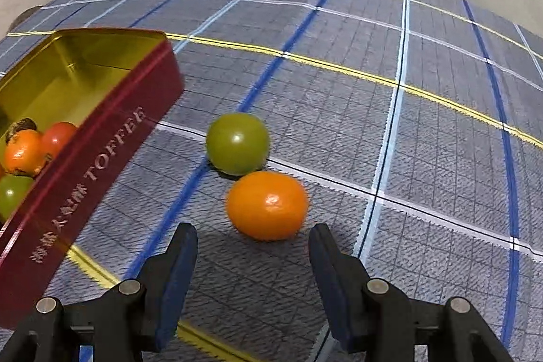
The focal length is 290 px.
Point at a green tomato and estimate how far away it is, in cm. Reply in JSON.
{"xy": [237, 142], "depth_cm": 15.2}
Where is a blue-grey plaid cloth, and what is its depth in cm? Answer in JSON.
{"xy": [444, 166], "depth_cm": 16.4}
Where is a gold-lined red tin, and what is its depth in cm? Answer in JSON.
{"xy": [101, 161], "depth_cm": 16.4}
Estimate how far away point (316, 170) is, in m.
0.172
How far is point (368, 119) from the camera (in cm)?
19.3
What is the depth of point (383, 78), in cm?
21.9
